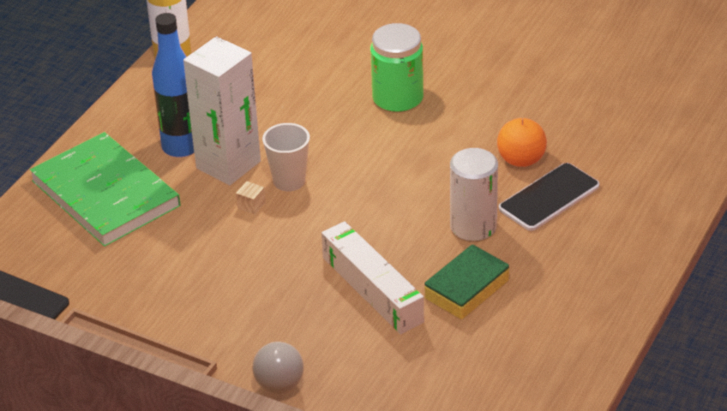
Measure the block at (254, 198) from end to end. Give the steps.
Actual size ≈ 4.6 cm
Edges: (236, 193), (265, 202)
Apparent size = √((265 - 236)² + (202 - 193)²) = 30 px
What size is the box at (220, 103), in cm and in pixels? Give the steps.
Actual size ≈ 22.0 cm
Edges: (215, 37), (228, 184)
Apparent size = √((228 - 215)² + (184 - 37)²) = 148 px
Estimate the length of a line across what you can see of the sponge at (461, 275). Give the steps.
Actual size ≈ 7.3 cm
Edges: (450, 261), (483, 301)
Apparent size = √((483 - 450)² + (301 - 261)²) = 52 px
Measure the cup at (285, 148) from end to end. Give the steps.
Actual size ≈ 9.7 cm
Edges: (285, 123), (285, 190)
Apparent size = 190 - 123 = 67 px
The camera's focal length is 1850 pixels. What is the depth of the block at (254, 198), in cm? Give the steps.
Distance from the camera = focal length · actual size / apparent size = 1850 · 4.6 / 30 = 283.7 cm
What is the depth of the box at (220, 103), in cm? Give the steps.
Distance from the camera = focal length · actual size / apparent size = 1850 · 22.0 / 148 = 275.0 cm
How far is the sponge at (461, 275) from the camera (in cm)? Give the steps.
Distance from the camera = focal length · actual size / apparent size = 1850 · 7.3 / 52 = 259.7 cm
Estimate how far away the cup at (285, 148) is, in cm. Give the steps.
Distance from the camera = focal length · actual size / apparent size = 1850 · 9.7 / 67 = 267.8 cm
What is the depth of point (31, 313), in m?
1.781
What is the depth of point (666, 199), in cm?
266.4
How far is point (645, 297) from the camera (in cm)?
251.2
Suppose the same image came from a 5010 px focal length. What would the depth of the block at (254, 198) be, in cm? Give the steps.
Distance from the camera = focal length · actual size / apparent size = 5010 · 4.6 / 30 = 768.2 cm
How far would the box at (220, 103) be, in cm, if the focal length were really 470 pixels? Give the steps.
Distance from the camera = focal length · actual size / apparent size = 470 · 22.0 / 148 = 69.9 cm
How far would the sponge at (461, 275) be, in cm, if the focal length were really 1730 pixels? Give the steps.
Distance from the camera = focal length · actual size / apparent size = 1730 · 7.3 / 52 = 242.9 cm
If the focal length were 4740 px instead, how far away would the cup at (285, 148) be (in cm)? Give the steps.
Distance from the camera = focal length · actual size / apparent size = 4740 · 9.7 / 67 = 686.2 cm
